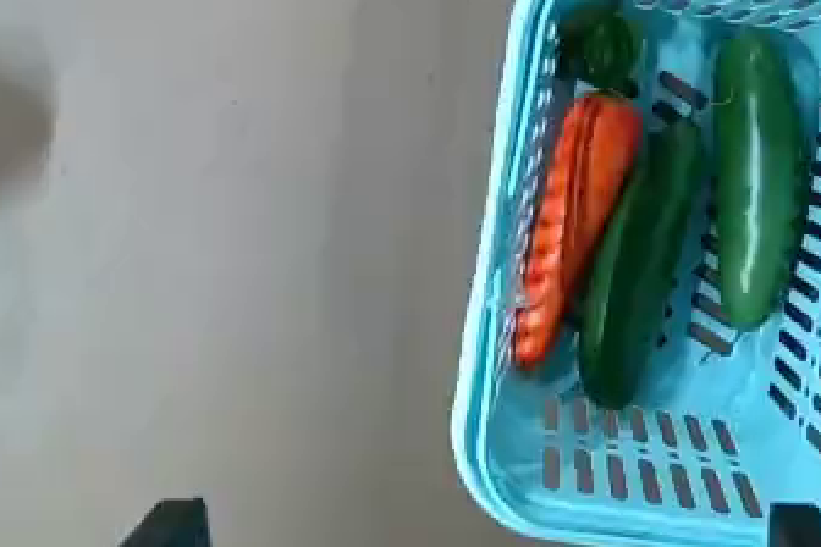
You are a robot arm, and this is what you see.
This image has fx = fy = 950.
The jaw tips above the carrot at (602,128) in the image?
No
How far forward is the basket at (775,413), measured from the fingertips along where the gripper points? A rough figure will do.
37 cm
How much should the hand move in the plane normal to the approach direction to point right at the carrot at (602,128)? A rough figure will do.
Right 4 cm, up 4 cm
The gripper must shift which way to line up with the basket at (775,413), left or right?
Right
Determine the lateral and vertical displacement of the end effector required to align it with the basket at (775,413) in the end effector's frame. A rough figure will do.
Right 14 cm, down 12 cm
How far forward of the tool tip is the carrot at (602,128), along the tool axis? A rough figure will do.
37 cm
